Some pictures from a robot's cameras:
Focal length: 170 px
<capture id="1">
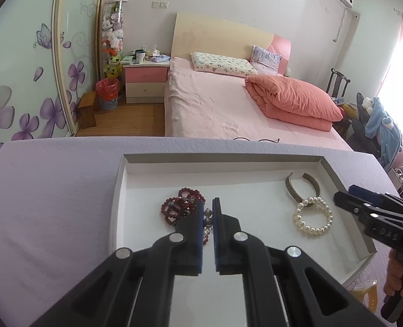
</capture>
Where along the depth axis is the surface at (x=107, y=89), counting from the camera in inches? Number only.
54.4
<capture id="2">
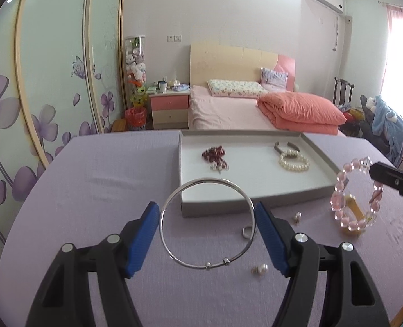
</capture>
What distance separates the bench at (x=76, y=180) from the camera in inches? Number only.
11.2
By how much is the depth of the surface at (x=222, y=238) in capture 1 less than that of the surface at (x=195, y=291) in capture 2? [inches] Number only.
3.1
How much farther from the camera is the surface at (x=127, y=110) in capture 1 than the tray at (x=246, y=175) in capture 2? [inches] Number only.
49.6
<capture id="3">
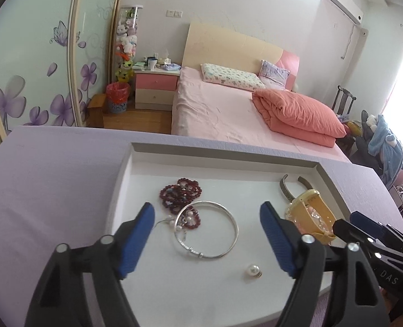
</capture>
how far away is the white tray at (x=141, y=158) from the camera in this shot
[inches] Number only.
8.6
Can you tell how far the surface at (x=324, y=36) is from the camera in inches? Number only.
57.7
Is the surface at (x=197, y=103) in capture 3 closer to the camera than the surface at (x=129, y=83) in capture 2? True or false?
true
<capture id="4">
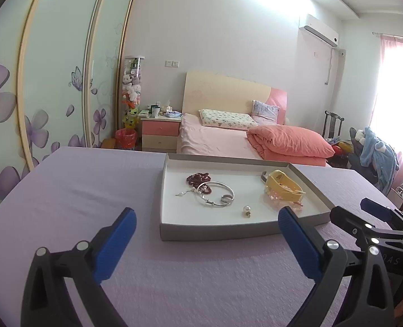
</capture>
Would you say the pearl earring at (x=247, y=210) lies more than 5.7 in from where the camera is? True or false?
true
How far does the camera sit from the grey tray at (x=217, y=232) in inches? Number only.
8.3
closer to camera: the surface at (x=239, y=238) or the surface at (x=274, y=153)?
surface at (x=239, y=238)
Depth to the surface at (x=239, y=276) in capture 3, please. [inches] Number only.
5.7
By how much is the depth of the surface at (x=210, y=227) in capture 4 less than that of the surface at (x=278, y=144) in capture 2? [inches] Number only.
7.9
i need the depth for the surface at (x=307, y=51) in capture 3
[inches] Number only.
65.8
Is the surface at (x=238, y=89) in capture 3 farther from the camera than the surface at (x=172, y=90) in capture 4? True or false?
false
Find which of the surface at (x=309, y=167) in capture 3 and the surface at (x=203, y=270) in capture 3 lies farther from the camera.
surface at (x=309, y=167) in capture 3
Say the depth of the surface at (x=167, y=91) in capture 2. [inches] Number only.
71.7
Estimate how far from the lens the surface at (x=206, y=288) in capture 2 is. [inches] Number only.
6.2
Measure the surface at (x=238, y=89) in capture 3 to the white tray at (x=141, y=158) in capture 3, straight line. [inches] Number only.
61.3
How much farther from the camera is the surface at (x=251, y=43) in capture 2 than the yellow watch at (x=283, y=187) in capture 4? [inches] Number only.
58.5
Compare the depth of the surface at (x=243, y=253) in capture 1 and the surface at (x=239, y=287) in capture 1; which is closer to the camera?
surface at (x=243, y=253) in capture 1
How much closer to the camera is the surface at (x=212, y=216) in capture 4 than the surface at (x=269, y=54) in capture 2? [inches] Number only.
61.8
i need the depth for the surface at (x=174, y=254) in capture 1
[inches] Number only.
2.7
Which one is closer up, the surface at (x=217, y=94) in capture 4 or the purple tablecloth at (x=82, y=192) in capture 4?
purple tablecloth at (x=82, y=192) in capture 4
